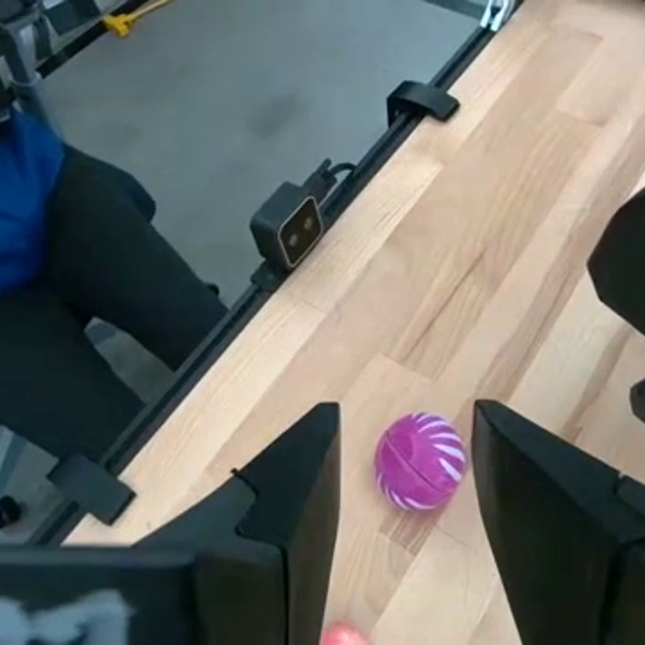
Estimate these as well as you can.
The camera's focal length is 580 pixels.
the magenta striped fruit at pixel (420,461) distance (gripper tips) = 22 cm
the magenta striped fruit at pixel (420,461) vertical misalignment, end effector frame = 13 cm down
